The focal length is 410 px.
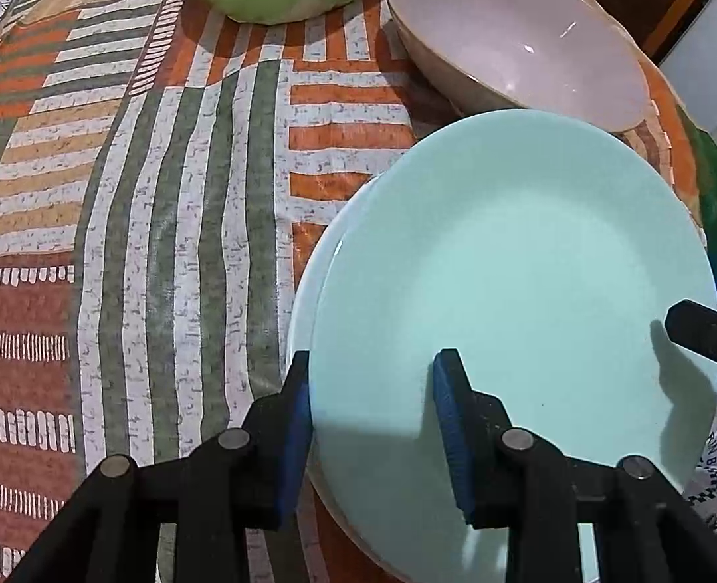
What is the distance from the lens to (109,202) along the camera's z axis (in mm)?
165

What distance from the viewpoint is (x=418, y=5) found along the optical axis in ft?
0.573

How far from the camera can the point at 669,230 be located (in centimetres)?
14.2

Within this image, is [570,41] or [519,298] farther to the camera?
[570,41]

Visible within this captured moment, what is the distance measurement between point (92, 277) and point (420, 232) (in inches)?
5.64

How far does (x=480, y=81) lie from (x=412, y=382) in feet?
0.377

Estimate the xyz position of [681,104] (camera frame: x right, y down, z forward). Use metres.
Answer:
(0.306, -0.172, 0.266)

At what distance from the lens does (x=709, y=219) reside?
223 mm

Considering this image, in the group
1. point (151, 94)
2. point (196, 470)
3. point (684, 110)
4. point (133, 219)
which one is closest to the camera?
point (196, 470)

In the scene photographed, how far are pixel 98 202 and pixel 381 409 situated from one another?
0.161m

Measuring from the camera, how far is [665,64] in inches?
35.19

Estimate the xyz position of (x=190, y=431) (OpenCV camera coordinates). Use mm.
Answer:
(-66, 55, 144)

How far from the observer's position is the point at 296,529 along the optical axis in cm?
12.8

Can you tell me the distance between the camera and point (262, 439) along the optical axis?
0.271 ft

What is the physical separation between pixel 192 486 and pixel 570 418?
4.94 inches

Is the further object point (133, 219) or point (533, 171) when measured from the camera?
point (133, 219)

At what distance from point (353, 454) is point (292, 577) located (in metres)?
0.068

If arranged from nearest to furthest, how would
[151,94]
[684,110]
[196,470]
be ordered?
[196,470] → [151,94] → [684,110]

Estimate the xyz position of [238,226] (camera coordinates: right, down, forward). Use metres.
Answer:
(-0.050, -0.026, 0.163)

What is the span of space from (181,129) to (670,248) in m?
0.241

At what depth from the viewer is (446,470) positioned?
4.35 inches

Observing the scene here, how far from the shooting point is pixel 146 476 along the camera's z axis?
0.233 ft

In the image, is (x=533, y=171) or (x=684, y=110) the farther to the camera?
(x=684, y=110)
